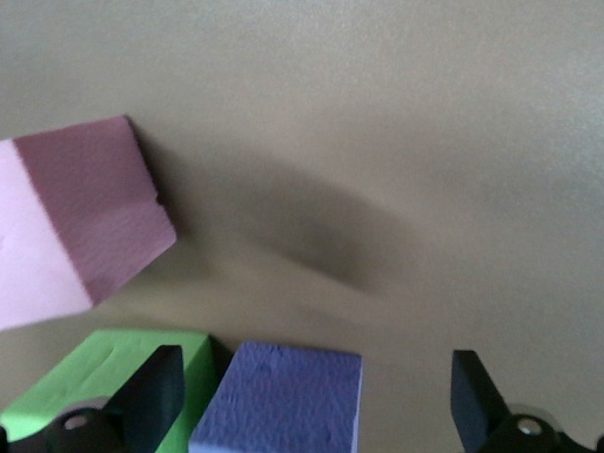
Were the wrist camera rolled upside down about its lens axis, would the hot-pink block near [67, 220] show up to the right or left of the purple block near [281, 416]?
Right.
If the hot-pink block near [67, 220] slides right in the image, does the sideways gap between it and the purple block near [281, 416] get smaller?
Yes.
